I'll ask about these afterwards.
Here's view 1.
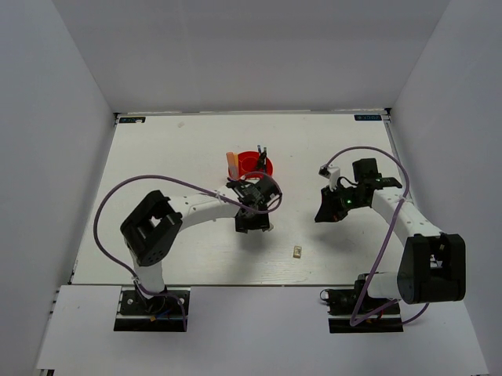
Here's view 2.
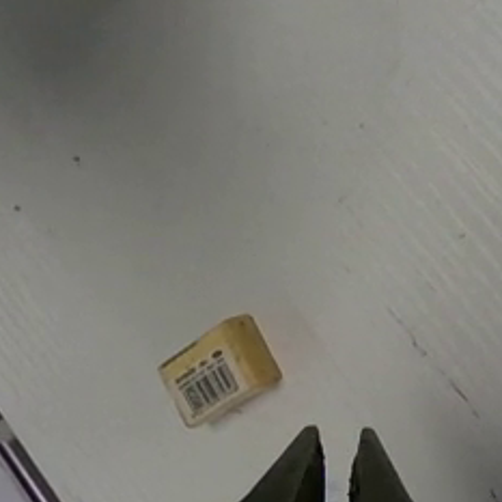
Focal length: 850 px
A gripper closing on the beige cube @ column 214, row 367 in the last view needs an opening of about 1 in.
